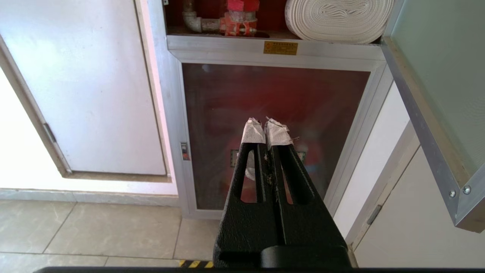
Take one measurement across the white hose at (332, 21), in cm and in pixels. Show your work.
True size ≈ 26.1 cm
Endpoints: (286, 21), (386, 21)
Apparent size = 386 − 286 = 100 px
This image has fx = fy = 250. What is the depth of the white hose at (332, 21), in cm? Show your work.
Distance = focal length × true size / apparent size = 250 × 26.1 / 100 = 65.2 cm
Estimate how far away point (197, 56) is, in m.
0.68
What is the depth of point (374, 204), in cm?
84.9
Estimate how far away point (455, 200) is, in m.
0.24
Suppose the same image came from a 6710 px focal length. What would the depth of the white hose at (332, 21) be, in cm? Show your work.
Distance = focal length × true size / apparent size = 6710 × 26.1 / 100 = 1751.3 cm
